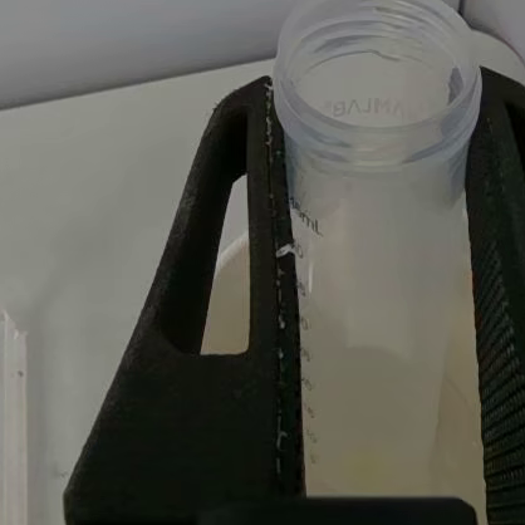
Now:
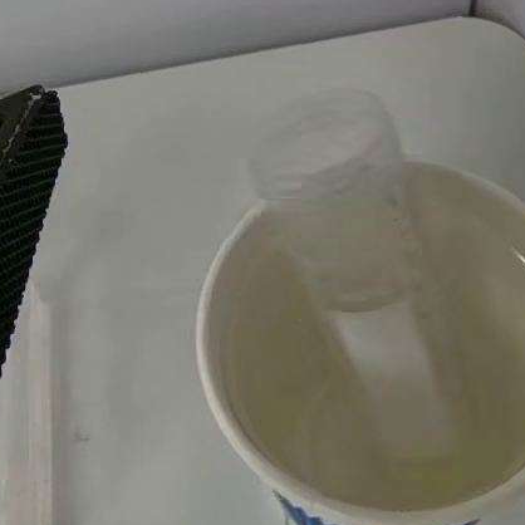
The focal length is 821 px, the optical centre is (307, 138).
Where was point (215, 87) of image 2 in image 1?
[198, 103]
